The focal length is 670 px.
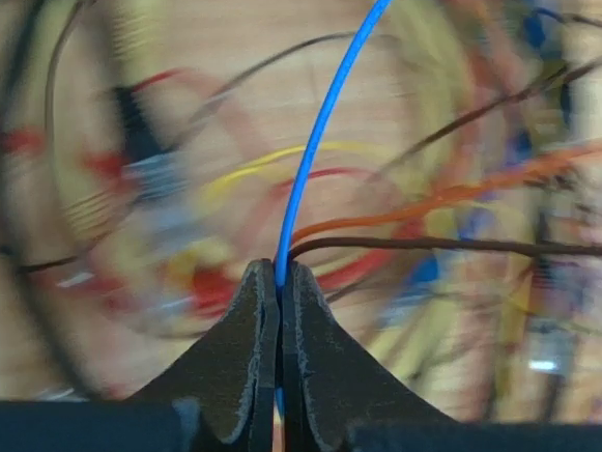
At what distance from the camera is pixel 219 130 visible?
0.761 feet

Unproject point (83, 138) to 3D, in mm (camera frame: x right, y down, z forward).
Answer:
(-69, -28, 209)

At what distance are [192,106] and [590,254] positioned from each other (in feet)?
0.62

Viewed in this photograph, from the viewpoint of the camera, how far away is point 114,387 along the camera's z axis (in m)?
0.21

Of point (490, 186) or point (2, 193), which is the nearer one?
point (2, 193)

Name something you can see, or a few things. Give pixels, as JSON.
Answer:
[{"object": "blue wire", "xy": [353, 51]}]

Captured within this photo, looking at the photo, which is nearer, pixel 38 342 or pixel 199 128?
pixel 38 342

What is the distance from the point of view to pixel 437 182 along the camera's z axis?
27.1cm

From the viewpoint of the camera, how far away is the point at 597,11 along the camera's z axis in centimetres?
33.1

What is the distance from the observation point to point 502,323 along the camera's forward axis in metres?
0.28

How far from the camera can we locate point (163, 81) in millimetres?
224

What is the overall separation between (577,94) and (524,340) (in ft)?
0.39

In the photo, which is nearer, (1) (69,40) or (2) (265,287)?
(2) (265,287)

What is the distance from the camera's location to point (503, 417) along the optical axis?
0.28 metres

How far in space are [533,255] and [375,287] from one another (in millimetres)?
83

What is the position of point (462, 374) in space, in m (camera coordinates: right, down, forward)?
(0.063, 0.058, 0.269)

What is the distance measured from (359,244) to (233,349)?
6.28 inches

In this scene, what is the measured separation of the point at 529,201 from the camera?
29.5 cm
